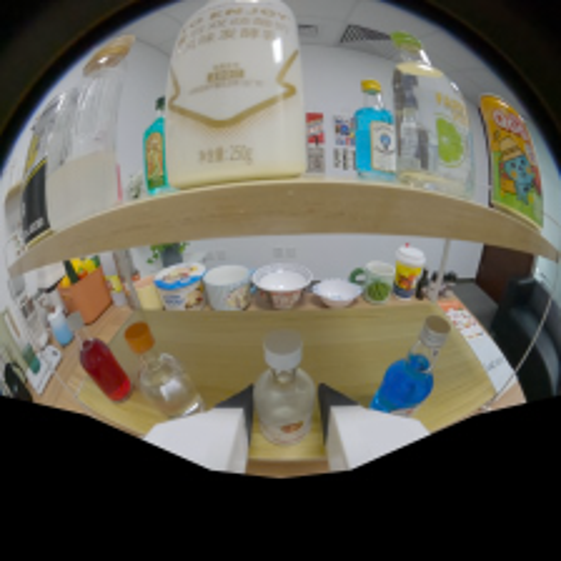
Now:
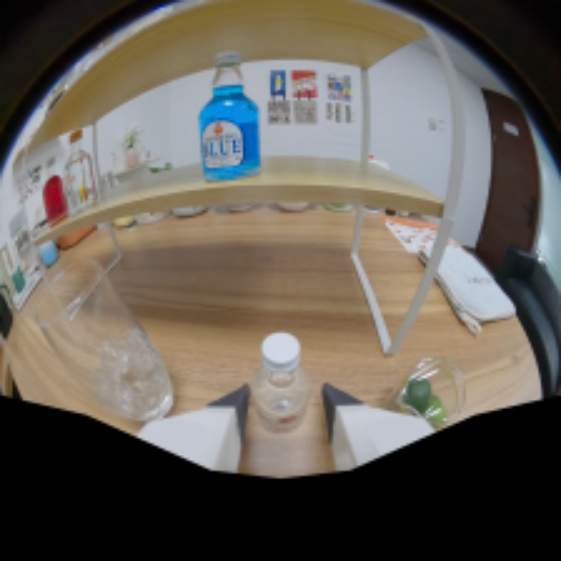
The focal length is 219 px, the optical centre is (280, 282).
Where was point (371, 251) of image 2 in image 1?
hidden
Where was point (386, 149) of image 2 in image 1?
hidden
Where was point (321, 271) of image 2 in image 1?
hidden
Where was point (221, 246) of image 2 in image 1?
hidden
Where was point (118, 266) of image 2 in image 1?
hidden
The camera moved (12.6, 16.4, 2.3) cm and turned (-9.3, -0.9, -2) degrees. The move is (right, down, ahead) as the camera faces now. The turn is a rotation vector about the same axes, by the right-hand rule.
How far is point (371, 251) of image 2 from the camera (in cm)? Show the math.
Same point in image 1: hidden, so can't triangulate
Depth ≈ 37.1 cm
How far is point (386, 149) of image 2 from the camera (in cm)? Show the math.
Same point in image 1: hidden, so can't triangulate
Depth ≈ 151.3 cm
